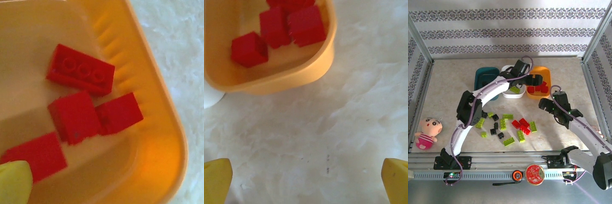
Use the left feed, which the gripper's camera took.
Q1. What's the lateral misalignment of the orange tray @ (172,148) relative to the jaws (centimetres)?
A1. 4.6 cm to the right

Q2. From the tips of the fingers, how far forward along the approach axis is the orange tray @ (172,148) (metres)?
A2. 0.100 m

